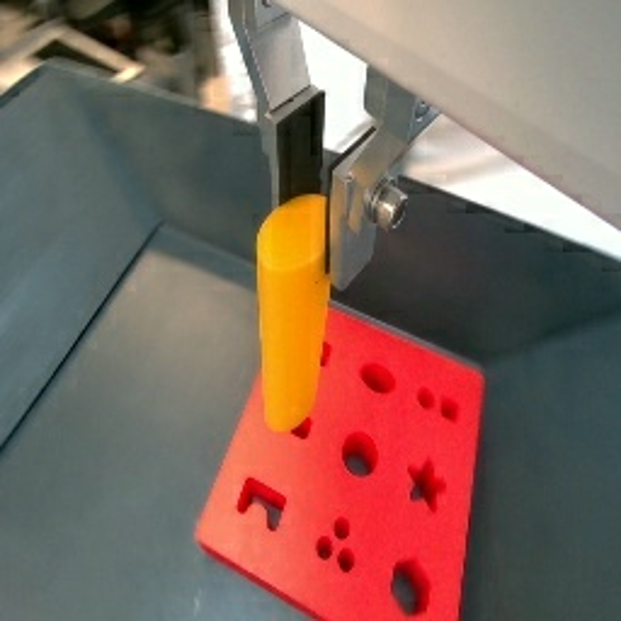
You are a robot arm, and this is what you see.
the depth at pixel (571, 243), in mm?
About 371 millimeters from the camera.
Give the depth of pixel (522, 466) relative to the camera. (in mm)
It's 376 millimeters away.
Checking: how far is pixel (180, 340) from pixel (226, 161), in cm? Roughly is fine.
That's roughly 18 centimeters.
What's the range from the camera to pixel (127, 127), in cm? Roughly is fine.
That's 51 centimeters.
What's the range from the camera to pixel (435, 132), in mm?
That's 479 millimeters.
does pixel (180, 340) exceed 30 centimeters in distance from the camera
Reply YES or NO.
YES
